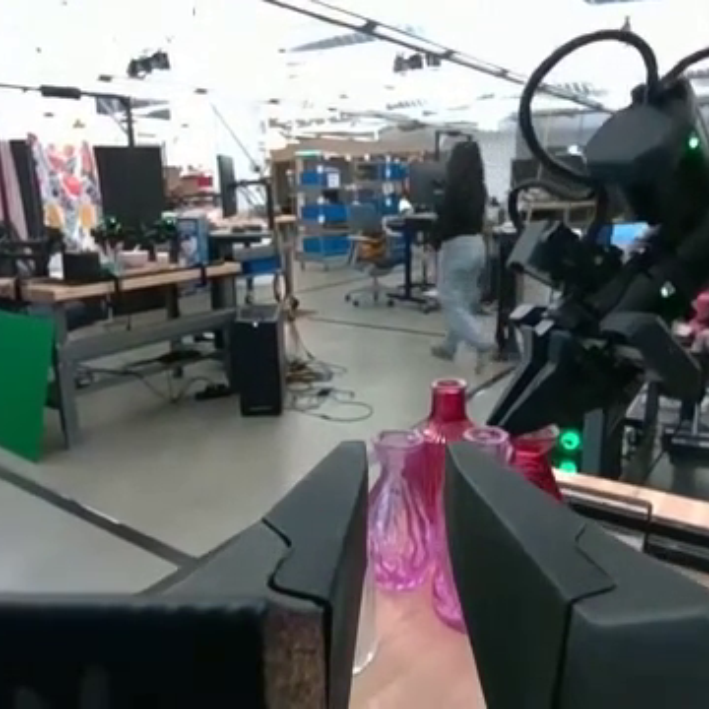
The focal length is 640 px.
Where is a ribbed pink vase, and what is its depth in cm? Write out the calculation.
Position in the image: (400, 520)
Edges: (400, 430), (400, 589)
Apparent span = 589 − 430 = 159 px
Real span ≈ 11.2 cm
Depth = focal length × real span ÷ apparent span = 640 × 11.2 ÷ 159 = 45.1 cm
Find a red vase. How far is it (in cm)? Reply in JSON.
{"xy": [444, 426], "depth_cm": 50.7}
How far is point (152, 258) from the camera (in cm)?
415.4
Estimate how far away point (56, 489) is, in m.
2.938
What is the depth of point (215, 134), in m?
5.589
